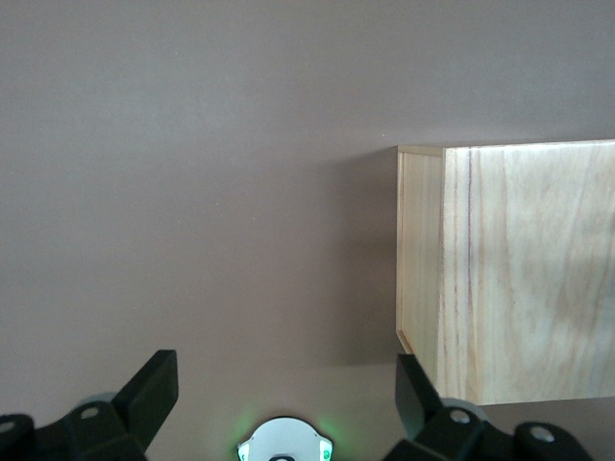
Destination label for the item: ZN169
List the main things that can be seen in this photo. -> wooden box or block, two black gripper fingers, white rounded part with green lights, plain grey surface
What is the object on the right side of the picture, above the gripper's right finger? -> a pale wooden box or block
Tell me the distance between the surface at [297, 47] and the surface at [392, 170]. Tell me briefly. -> 0.249 meters
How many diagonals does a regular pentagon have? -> five
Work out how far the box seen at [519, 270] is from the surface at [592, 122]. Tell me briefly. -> Straight line: 0.360 meters.
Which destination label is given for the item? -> ZN169
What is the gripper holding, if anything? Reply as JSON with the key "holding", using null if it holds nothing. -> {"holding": null}
